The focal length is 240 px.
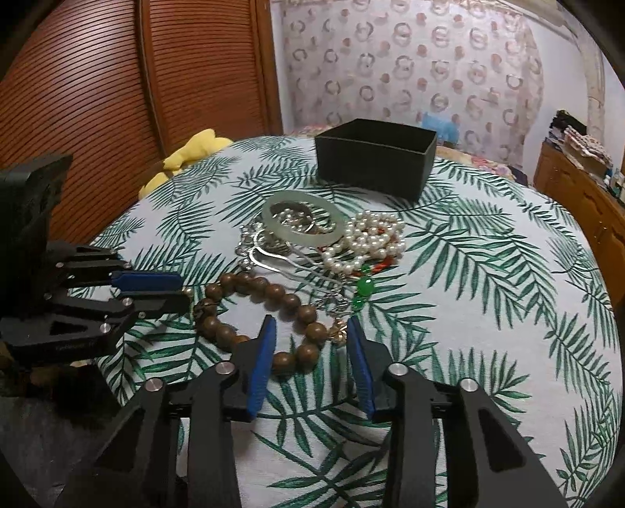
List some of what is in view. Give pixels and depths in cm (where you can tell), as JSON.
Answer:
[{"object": "round table", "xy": [508, 274], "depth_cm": 15.6}, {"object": "pale jade bangle", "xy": [301, 225]}, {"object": "open black box", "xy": [375, 160], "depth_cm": 23.0}, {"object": "brown wooden bead bracelet", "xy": [275, 293]}, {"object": "pearl string", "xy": [371, 238]}]

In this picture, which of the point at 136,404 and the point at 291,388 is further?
the point at 291,388

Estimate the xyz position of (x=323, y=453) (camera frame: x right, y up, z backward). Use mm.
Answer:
(6, -95, -93)

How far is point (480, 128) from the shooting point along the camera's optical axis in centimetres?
137.8

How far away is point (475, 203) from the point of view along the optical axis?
23.4cm

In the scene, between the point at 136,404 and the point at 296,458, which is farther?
the point at 296,458

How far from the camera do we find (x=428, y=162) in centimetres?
22.3

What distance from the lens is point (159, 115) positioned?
2.269 ft

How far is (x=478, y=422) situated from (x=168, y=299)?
181mm

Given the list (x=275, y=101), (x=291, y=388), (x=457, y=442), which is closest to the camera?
(x=457, y=442)

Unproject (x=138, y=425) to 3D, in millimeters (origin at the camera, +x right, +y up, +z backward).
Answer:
(-52, -48, -45)

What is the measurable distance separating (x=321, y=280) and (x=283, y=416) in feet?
0.320

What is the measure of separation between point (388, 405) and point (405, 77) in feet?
7.261

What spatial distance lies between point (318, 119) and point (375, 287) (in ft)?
7.700

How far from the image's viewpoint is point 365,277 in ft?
0.538

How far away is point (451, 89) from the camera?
51.52 inches

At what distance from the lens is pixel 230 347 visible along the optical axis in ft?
0.444

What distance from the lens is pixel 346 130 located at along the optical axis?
0.301m
